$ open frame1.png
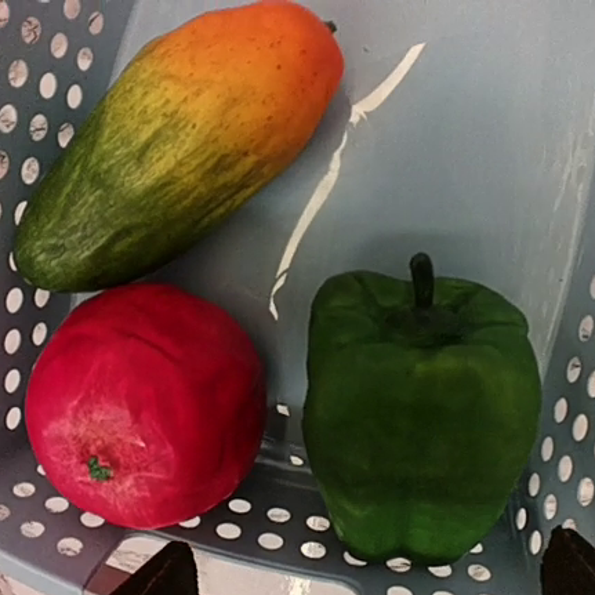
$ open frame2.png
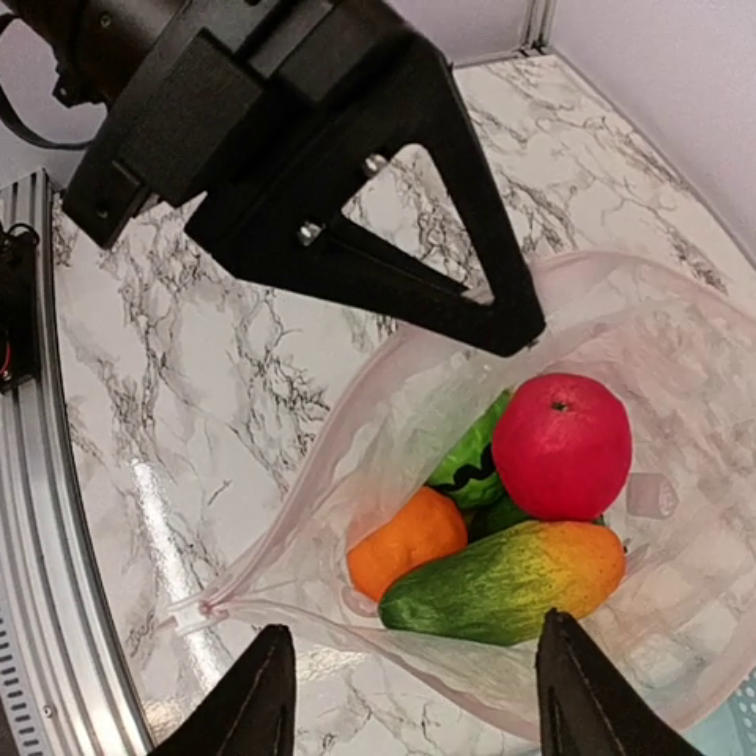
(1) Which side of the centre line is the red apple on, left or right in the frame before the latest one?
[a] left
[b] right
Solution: [a] left
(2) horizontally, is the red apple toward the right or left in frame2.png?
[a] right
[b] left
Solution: [a] right
